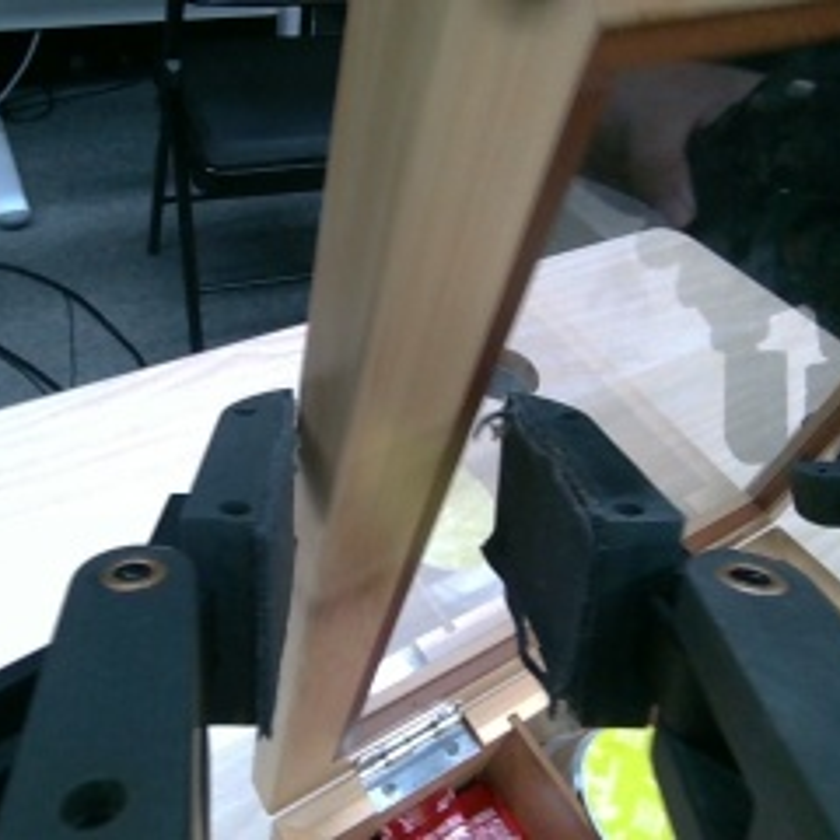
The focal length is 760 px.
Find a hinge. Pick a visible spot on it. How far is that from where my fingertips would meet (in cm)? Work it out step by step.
Where the fingertips would meet: pixel (400, 470), depth ≈ 11.4 cm
Hinge: pixel (432, 743), depth ≈ 22.9 cm
Ahead = object depth − fingertip depth = 22.9 − 11.4 = 11.5 cm
Right of the fingertips ≈ 1.9 cm
Down from the fingertips ≈ 9.0 cm
Total distance = √(ahead² + right² + down²) = √(11.5² + 1.9² + 9.0²) = 14.7 cm
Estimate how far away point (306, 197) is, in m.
1.779
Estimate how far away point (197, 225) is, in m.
1.652
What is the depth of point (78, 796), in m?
0.048
